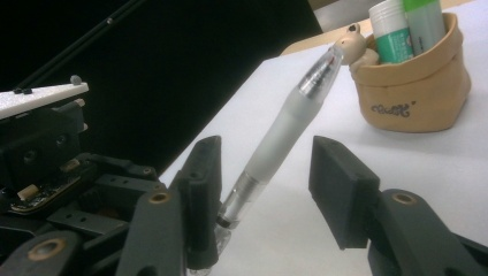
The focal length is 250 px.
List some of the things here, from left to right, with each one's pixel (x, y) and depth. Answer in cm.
white green glue stick: [389, 24]; 20.4 cm
brown pen holder: [428, 91]; 18.9 cm

